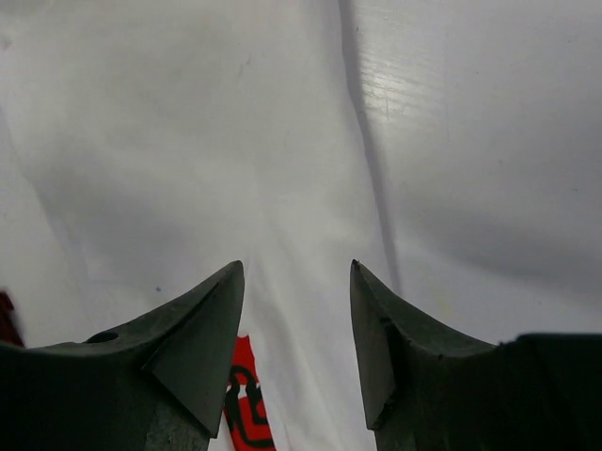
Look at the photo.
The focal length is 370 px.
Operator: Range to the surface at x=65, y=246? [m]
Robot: That's 0.30 m.
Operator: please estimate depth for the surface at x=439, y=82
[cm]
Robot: The surface at x=439, y=82 sits about 17 cm away.
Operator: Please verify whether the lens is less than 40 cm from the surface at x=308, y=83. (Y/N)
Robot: Y
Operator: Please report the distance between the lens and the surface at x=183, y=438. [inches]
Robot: It's roughly 3 in from the lens.
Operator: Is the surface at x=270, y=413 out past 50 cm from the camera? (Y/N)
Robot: N
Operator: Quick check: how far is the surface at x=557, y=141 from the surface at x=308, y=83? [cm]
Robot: Roughly 12 cm.
